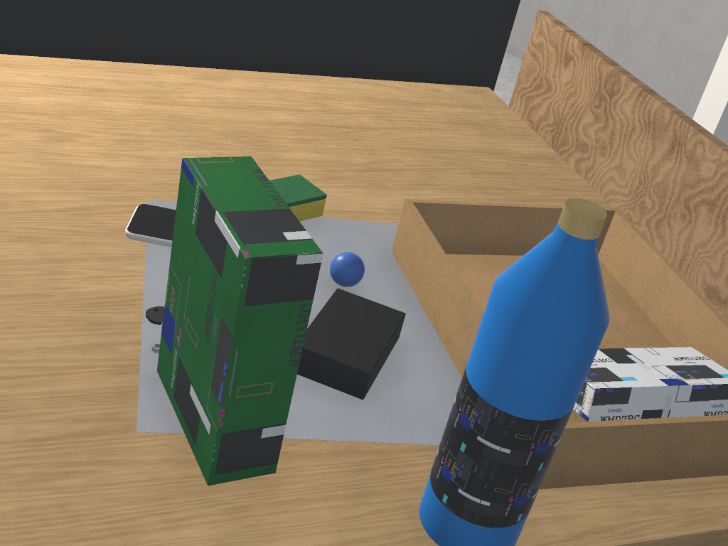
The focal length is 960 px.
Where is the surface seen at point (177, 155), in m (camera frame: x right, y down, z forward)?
(-0.249, -0.157, 1.284)

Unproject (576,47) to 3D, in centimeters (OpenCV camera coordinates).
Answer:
(35.9, -38.0, 162.1)

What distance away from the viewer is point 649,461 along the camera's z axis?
0.903 m

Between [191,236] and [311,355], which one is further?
[311,355]

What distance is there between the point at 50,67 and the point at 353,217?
0.548 metres

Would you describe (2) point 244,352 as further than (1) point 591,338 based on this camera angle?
Yes

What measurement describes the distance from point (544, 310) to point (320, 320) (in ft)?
1.138

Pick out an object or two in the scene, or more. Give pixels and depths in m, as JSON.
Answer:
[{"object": "ball", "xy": [347, 269], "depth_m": 1.072}]

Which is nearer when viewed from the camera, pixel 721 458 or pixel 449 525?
pixel 449 525

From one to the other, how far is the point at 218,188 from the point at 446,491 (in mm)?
303

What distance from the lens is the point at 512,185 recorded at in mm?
1423

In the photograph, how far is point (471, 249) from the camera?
1212mm

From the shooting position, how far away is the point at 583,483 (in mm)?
893

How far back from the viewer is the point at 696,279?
1.366 metres

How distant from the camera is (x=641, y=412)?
0.953m

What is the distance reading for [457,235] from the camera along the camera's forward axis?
1.192 meters

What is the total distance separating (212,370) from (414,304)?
1.248 ft

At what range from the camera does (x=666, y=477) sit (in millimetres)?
926
